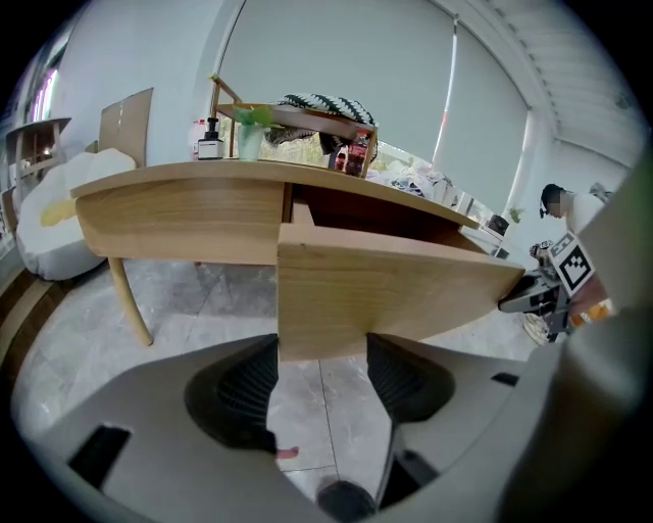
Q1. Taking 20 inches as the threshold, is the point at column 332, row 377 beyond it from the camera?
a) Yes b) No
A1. b) No

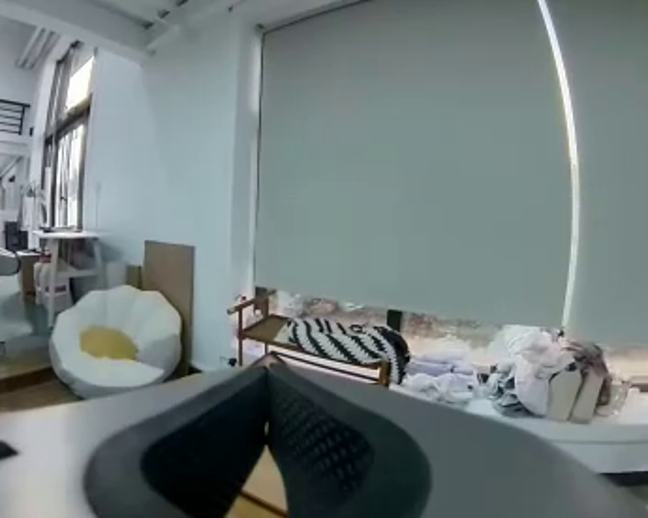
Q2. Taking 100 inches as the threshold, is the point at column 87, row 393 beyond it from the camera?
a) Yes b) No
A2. b) No

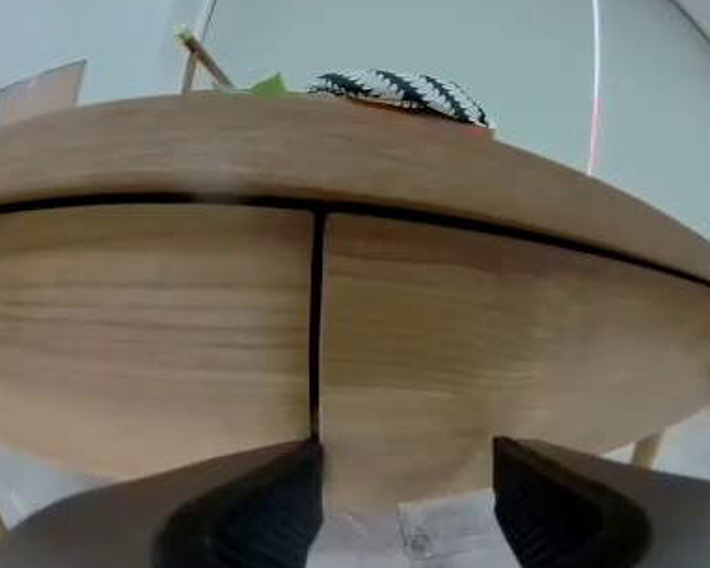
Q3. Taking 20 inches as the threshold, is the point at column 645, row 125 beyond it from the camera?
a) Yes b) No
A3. a) Yes

